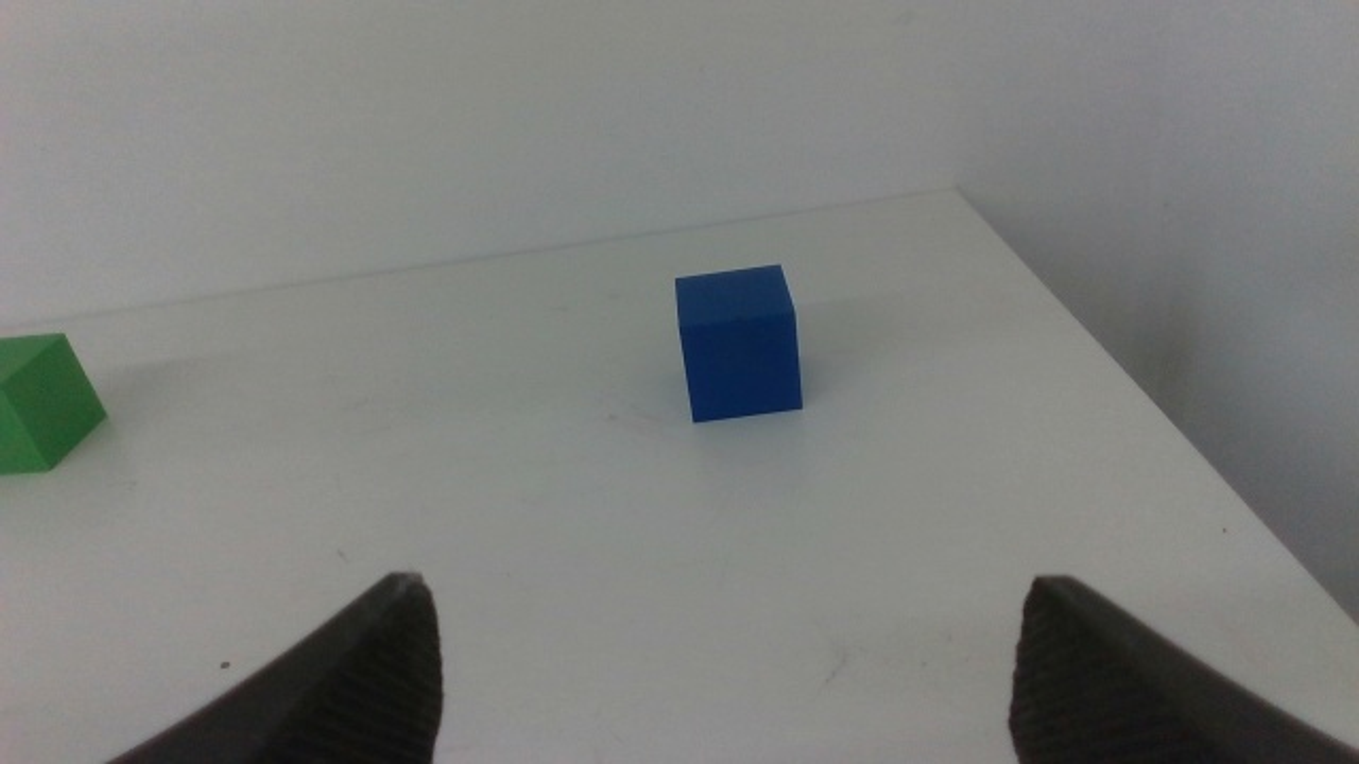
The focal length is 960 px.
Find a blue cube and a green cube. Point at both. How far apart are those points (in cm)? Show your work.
Blue cube: at (737, 321), depth ≈ 40.8 cm
Green cube: at (49, 402), depth ≈ 47.4 cm
Difference across the image ≈ 33.6 cm
Depth difference = 47.4 − 40.8 = 6.6 cm
Total distance = √(difference across the image² + depth difference²) = √(33.6² + 6.6²) = 34.2 cm
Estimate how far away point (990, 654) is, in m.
0.304
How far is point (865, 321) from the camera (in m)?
0.503
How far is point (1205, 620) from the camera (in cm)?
30.4
